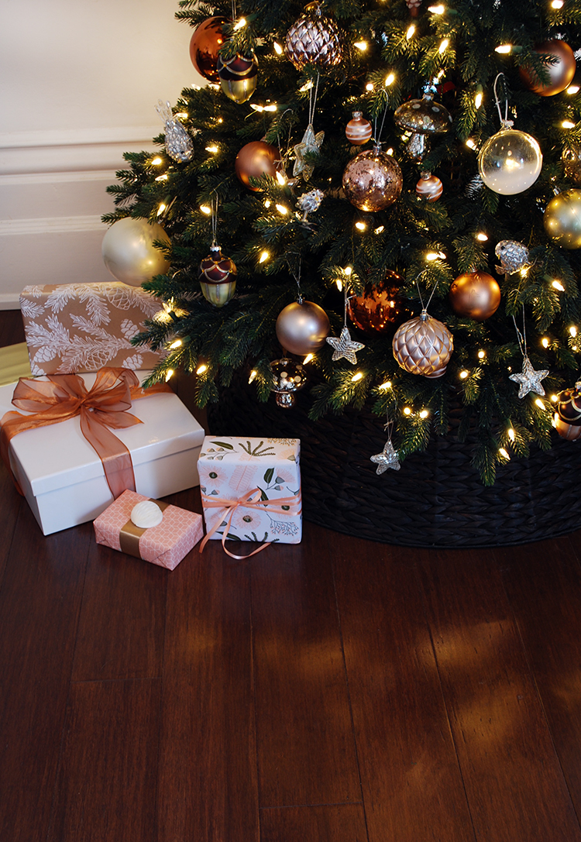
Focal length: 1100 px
Please report the distance between the lens and the floral print wrapped present at pixel 86,327. Approximately 2.29 m.
Say how far the spot at 443,489 is from the mercury glass ball ornament at pixel 134,251. Approximately 0.72 m.
What's the range from the camera to the mercury glass ball ornament at pixel 134,251? Approximately 2.04 m.
How far does the floral print wrapped present at pixel 86,327 sit from the small pink patterned gift at pixel 152,537? Approximately 0.50 m.
